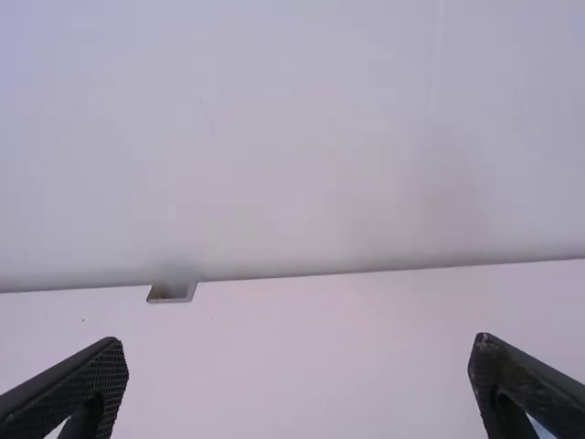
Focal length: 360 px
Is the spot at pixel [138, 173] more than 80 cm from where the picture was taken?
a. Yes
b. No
b

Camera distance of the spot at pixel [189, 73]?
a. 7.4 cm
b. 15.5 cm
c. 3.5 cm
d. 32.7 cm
d

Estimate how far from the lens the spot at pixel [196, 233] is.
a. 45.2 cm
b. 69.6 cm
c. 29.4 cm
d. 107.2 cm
a

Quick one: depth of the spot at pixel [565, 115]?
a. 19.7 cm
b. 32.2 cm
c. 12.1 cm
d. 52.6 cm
b

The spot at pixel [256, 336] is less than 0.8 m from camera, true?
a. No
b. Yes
b

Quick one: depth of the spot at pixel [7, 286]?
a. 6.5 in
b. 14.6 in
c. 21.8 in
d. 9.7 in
c

